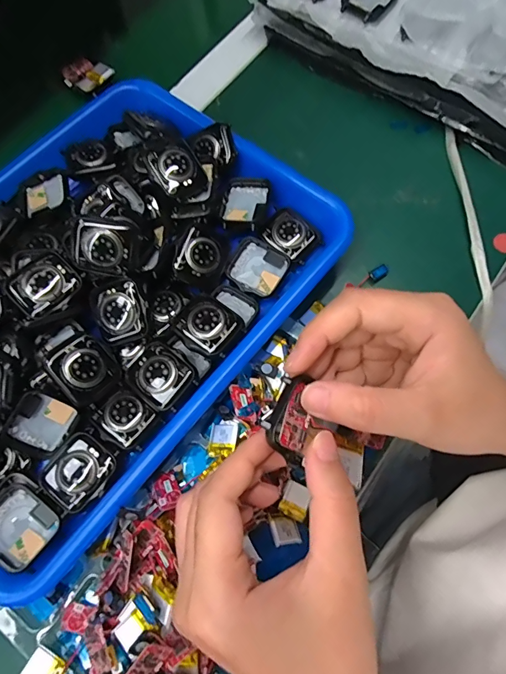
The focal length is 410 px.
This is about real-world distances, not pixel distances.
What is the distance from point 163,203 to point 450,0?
259mm

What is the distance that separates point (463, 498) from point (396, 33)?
0.37 metres

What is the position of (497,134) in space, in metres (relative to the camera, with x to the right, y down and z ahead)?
(0.196, -0.163, 0.331)

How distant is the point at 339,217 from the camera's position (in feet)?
0.97

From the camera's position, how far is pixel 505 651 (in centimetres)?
20.3

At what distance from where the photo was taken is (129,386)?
0.879 ft

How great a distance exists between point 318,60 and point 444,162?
0.15 meters

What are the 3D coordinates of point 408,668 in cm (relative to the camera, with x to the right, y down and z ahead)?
(9.6, 20.4, 25.4)

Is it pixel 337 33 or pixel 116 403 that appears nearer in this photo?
pixel 116 403

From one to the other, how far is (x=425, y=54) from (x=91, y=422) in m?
0.37

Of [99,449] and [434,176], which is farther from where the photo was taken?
[434,176]

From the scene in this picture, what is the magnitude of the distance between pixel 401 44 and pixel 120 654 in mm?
457

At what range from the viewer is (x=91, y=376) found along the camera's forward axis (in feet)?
0.84

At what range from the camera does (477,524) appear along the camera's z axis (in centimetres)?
29.4

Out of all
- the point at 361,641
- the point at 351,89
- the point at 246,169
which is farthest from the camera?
the point at 351,89

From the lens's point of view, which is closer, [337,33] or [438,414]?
[438,414]

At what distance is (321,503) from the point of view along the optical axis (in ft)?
0.53

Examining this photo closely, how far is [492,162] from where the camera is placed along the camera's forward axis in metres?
0.35

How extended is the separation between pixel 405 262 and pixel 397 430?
0.20m

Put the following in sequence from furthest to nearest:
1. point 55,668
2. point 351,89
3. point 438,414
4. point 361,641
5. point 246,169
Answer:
point 351,89, point 246,169, point 55,668, point 438,414, point 361,641

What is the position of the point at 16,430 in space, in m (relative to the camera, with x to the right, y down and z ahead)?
(-0.148, 0.059, 0.258)

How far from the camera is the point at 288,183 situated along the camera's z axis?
310 millimetres

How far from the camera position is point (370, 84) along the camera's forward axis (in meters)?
0.36
